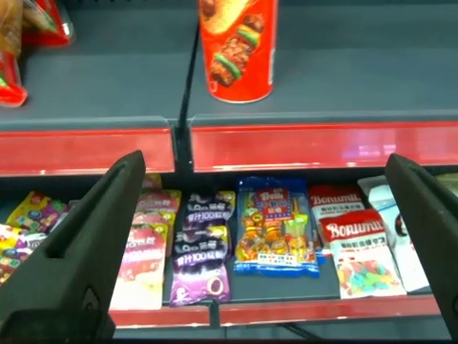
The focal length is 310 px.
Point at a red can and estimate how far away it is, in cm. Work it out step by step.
Location: (237, 48)
Opposite edges: (203, 51), (274, 51)
Apparent size = 274 - 203 = 71 px
True size ≈ 6.1 cm
Distance = focal length * true size / apparent size = 310 * 6.1 / 71 = 26.6 cm
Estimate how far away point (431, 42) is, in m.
0.39
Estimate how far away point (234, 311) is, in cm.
57.0
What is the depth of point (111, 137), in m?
0.27
